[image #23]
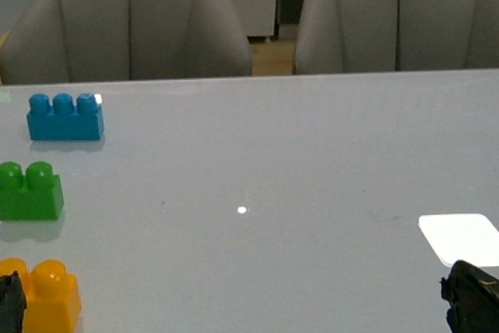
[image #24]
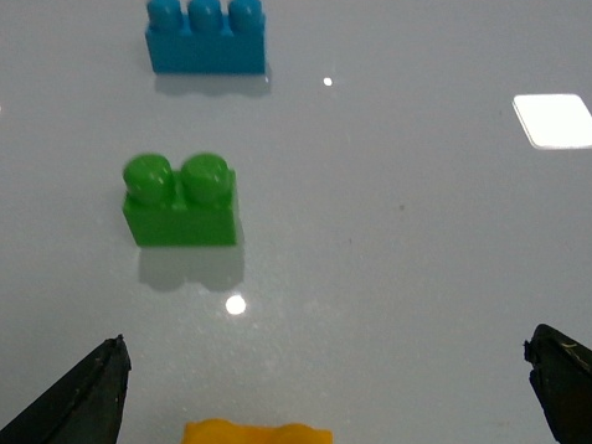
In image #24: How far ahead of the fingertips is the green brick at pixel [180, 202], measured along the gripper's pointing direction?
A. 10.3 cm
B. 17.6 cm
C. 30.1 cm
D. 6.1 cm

B.

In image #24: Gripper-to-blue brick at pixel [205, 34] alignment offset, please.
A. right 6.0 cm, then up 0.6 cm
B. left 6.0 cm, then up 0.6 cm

B.

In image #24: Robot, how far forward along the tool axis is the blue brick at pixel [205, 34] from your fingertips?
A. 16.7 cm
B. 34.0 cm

B.

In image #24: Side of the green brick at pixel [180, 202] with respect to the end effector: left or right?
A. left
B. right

A.

